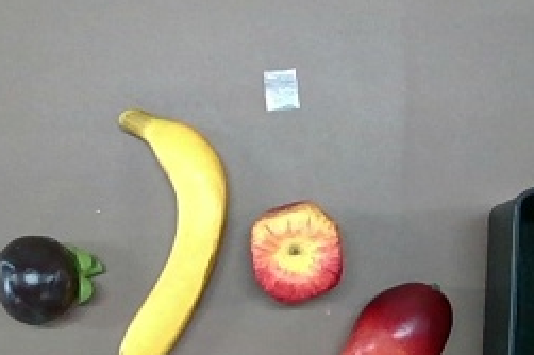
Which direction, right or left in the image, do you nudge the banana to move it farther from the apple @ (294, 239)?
Left.
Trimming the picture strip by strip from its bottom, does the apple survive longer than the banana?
No.
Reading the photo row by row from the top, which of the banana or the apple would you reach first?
The banana.
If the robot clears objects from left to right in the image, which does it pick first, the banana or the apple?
The banana.
